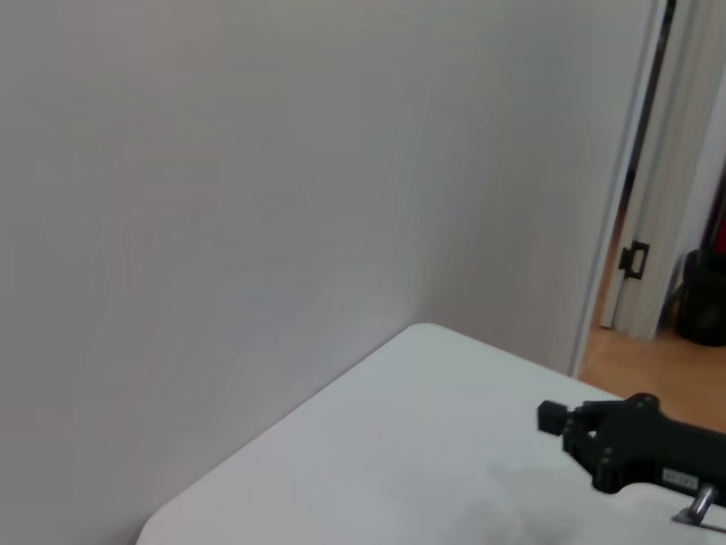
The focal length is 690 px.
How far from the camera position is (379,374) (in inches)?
27.94

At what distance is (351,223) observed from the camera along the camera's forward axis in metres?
0.617

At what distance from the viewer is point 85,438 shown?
1.466 feet

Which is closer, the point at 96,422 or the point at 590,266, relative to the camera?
the point at 96,422

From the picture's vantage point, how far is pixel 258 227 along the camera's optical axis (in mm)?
515

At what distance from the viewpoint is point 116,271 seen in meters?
0.421

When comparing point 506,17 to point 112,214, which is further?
point 506,17

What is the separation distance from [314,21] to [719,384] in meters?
1.850

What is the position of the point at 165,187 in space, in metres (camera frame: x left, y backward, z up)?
(0.118, -0.430, 0.055)

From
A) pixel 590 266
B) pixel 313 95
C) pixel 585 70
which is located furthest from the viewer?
pixel 590 266

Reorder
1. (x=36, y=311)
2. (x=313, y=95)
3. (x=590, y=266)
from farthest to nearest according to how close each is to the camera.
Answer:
(x=590, y=266) → (x=313, y=95) → (x=36, y=311)

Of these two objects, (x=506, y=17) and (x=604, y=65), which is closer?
(x=506, y=17)

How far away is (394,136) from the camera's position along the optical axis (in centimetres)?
62.9

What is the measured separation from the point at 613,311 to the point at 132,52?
6.732 feet

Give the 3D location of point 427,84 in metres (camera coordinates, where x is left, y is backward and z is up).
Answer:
(-0.067, -0.646, 0.178)

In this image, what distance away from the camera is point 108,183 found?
39.6cm

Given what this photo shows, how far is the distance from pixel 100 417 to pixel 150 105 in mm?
202

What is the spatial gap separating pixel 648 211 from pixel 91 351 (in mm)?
1910

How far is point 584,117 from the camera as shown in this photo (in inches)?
40.66

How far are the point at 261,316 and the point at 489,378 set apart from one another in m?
0.277

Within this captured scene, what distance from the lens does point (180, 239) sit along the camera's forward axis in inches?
17.92

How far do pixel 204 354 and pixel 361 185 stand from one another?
0.206 metres

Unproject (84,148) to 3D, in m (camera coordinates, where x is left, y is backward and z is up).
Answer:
(0.146, -0.376, 0.069)
